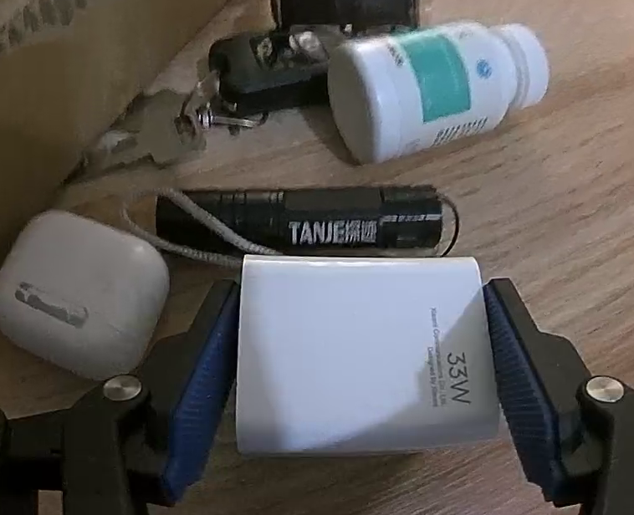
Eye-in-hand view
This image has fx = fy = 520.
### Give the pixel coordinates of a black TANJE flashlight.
304,221

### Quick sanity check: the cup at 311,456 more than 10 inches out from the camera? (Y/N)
Can't see any cup.

